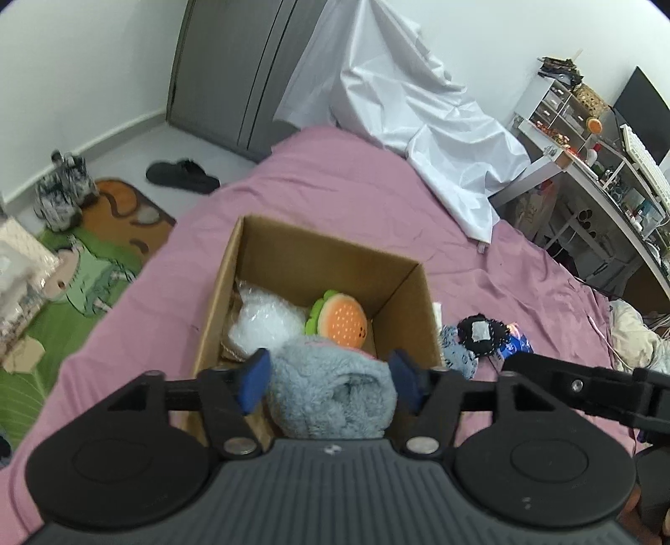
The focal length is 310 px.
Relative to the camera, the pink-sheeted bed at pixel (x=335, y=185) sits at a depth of 0.462 m.
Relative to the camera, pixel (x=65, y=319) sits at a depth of 0.568 m.
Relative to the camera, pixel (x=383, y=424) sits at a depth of 0.198 m.
